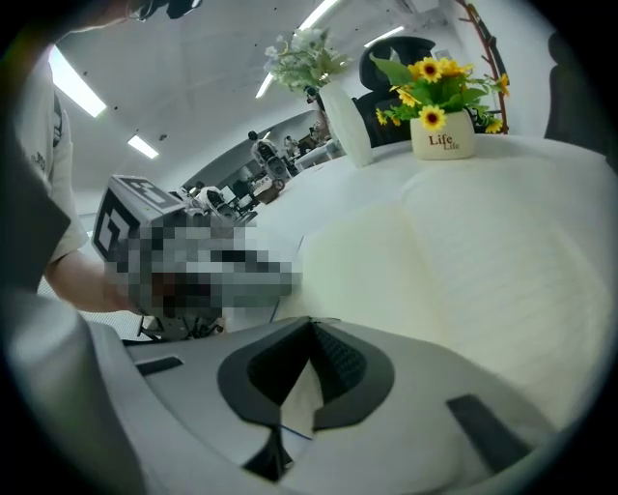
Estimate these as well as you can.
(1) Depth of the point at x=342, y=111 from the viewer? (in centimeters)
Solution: Around 24.9 centimeters.
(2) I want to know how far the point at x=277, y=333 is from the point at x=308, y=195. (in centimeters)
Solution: About 33.7 centimeters, straight-line.
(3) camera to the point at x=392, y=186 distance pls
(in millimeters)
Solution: The point at x=392, y=186 sits about 199 millimeters away.
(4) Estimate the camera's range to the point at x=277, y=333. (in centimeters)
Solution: 7.9 centimeters, roughly.
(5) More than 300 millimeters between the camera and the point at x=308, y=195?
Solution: Yep.
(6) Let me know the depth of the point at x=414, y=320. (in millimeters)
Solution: Around 76 millimeters.
